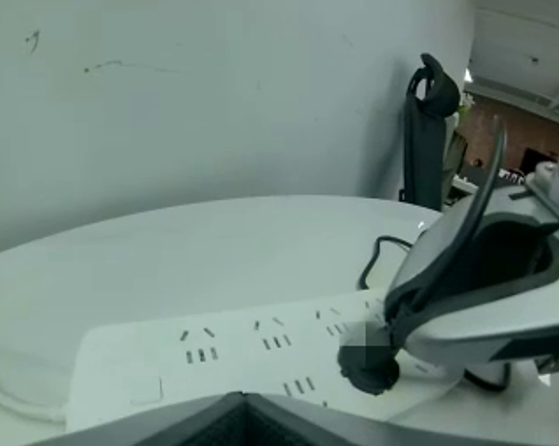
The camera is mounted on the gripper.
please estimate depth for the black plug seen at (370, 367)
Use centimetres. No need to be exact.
It's about 13 centimetres away.
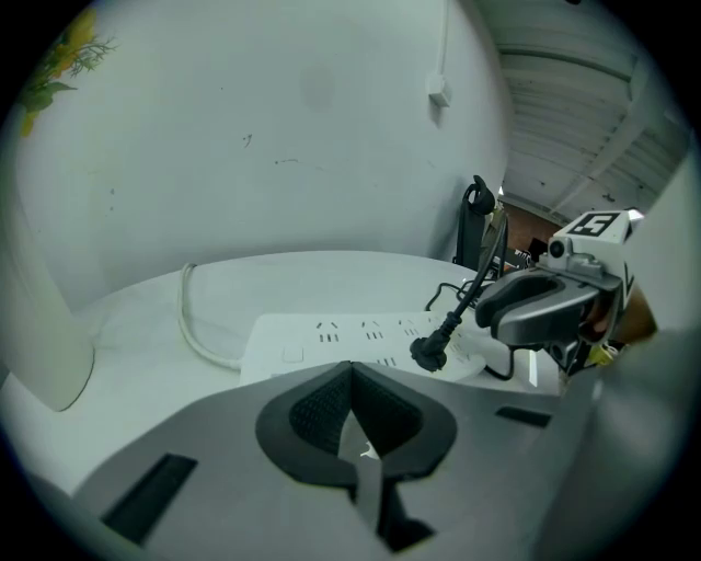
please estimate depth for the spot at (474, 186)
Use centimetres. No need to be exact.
It's about 67 centimetres away.
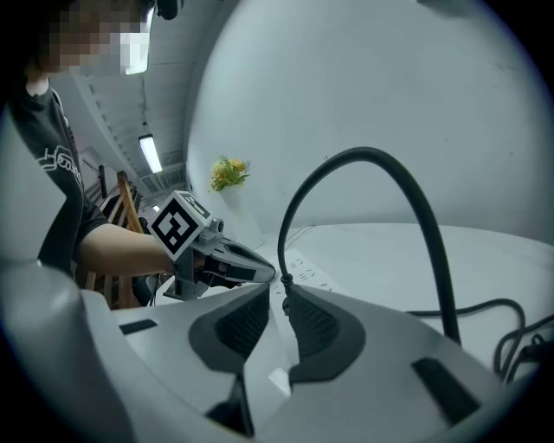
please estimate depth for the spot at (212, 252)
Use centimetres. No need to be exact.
It's about 16 centimetres away.
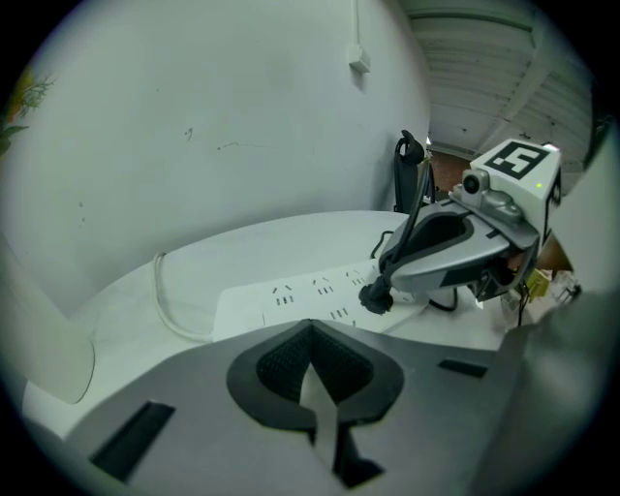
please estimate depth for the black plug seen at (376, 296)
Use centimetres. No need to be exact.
It's about 13 centimetres away.
